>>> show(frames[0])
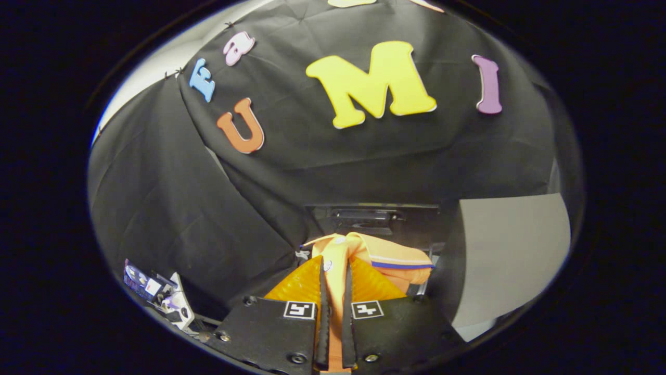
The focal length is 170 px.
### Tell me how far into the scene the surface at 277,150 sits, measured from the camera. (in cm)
Looks like 72.1 cm.

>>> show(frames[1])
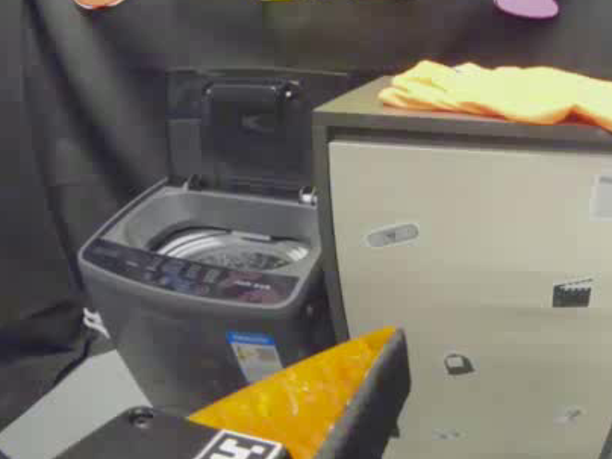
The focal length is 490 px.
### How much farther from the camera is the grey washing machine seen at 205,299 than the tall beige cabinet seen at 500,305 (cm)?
It's 9.0 cm farther away.

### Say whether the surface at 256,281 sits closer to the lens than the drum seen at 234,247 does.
yes

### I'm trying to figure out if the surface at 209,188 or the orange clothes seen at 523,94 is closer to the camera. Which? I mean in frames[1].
The orange clothes seen at 523,94, I think.

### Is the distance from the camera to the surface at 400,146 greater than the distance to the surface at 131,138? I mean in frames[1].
no

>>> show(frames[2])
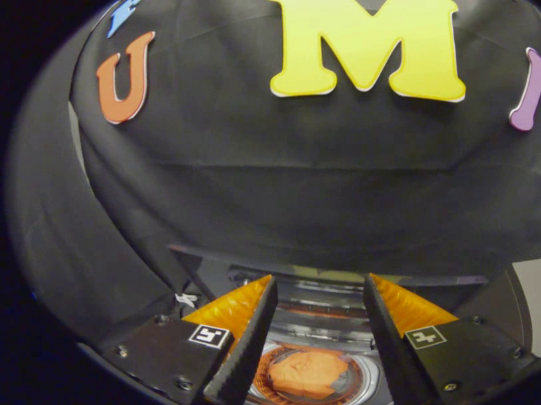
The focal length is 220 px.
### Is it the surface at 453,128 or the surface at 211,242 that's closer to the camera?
It looks like the surface at 453,128 is nearer.

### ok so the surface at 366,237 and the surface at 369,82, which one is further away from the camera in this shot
That's the surface at 366,237.

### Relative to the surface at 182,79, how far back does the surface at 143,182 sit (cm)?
It's 28.3 cm deeper.

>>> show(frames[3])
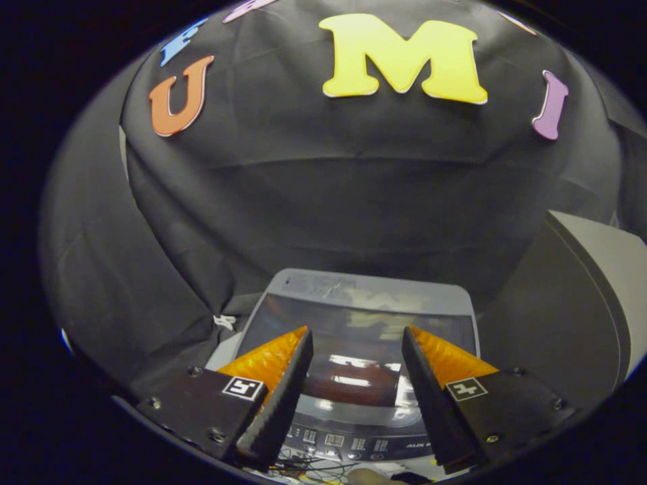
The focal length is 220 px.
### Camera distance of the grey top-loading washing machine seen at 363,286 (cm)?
30.9 cm or so.

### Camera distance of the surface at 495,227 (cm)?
Roughly 51.8 cm.

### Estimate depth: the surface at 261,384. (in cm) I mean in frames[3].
Close to 7.0 cm.

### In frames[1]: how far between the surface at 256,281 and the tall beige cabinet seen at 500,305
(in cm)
It's about 29.5 cm.

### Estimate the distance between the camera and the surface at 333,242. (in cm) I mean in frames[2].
Approximately 60.0 cm.

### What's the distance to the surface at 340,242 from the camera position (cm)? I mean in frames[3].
The camera is 68.9 cm from the surface at 340,242.

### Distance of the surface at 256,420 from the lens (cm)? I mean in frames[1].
It's 11.3 cm away.

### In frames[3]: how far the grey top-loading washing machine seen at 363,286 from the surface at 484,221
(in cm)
Around 48.9 cm, point to point.

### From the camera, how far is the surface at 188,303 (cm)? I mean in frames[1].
The camera is 59.0 cm from the surface at 188,303.

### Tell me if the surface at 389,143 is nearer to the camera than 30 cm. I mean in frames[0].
no

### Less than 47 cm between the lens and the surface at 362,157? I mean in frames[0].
no

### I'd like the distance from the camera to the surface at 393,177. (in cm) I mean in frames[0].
68.8 cm or so.

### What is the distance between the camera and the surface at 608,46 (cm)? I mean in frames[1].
Roughly 78.7 cm.

